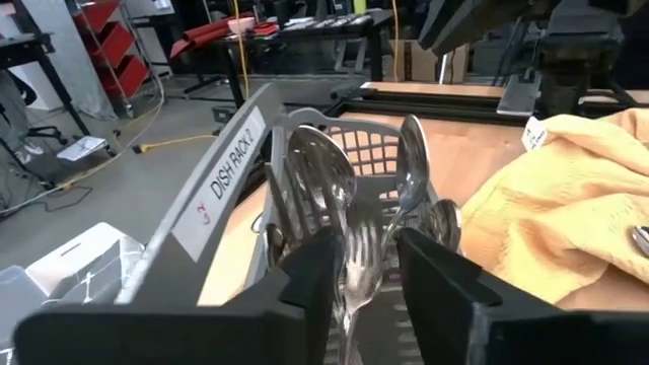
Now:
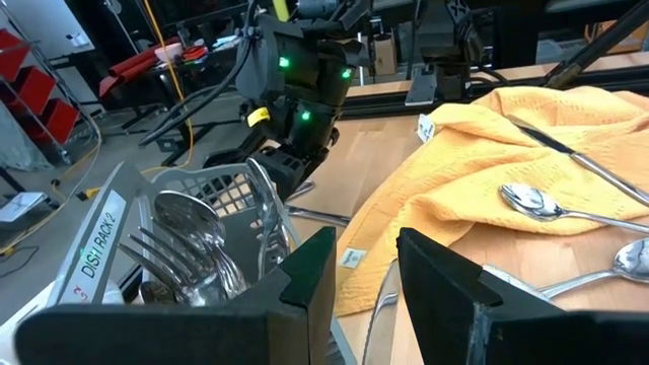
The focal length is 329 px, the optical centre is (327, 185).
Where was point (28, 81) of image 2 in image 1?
[111, 35]
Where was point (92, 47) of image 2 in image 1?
[172, 11]
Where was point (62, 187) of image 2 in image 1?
[121, 137]
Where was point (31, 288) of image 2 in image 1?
[79, 225]
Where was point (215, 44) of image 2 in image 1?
[287, 23]
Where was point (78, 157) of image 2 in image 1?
[140, 113]
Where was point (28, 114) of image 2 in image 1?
[106, 65]
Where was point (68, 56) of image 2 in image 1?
[149, 17]
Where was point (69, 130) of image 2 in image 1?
[137, 86]
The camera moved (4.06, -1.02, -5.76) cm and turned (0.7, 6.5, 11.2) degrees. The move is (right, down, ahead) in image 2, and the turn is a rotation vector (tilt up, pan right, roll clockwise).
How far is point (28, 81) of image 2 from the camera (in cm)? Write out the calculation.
Same point in image 1: (111, 35)
Lens distortion: small
Without the rotation = (111, 35) rotated by (-0.7, -6.5, -11.2) degrees = (26, 79)
Disparity in x = 26 - 28 = -2 px, too small to triangulate
Depth ≈ 314.3 cm
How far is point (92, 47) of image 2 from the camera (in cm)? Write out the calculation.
Same point in image 1: (172, 11)
Lens distortion: small
Without the rotation = (172, 11) rotated by (-0.7, -6.5, -11.2) degrees = (91, 43)
Disparity in y = 43 - 47 = -4 px, too small to triangulate
Depth ≈ 338.1 cm
